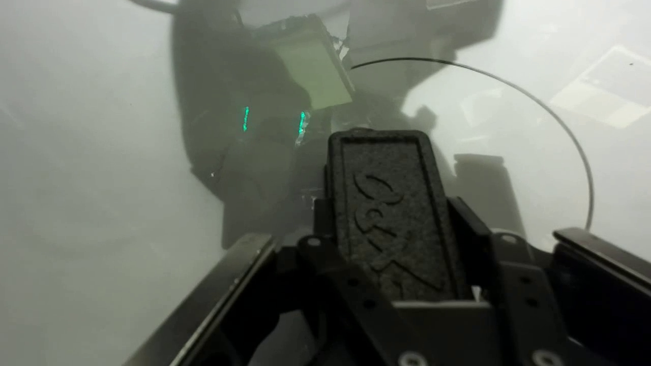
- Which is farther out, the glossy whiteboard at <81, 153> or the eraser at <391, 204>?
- the glossy whiteboard
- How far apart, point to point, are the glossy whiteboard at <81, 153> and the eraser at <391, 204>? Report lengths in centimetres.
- roughly 17.9 cm
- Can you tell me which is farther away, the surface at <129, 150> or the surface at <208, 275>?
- the surface at <129, 150>
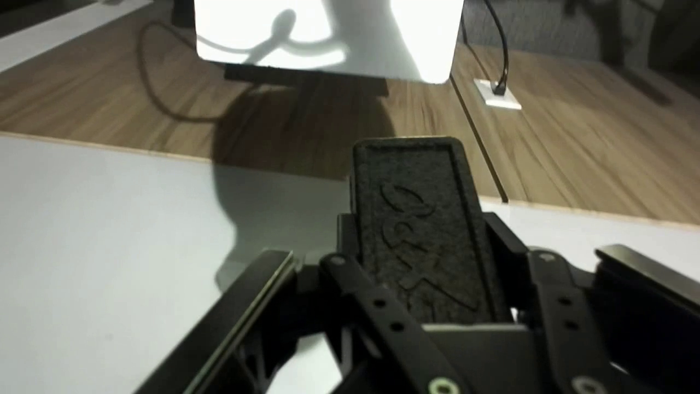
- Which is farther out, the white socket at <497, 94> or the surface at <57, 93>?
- the white socket at <497, 94>
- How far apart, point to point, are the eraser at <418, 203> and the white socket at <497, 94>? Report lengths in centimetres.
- roughly 86.0 cm
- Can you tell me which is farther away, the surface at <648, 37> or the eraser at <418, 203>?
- the surface at <648, 37>
